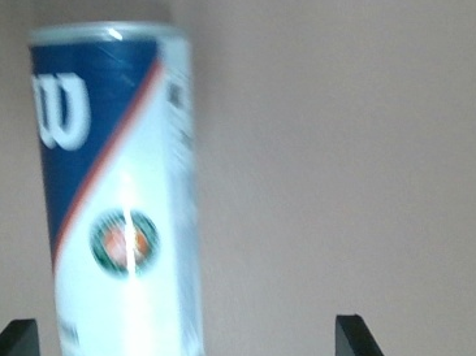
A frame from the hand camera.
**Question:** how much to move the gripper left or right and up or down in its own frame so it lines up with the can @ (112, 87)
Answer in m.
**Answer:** 0.030m to the left, 0.077m up

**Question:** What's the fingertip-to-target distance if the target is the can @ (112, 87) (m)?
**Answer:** 0.089m

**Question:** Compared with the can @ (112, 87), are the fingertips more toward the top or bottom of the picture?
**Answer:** bottom

